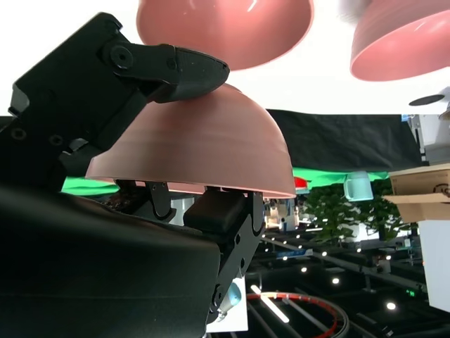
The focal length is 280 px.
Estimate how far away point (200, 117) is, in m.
0.117
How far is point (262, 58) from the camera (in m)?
0.237
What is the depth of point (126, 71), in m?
0.077
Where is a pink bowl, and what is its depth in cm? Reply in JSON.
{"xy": [246, 33], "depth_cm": 24.0}
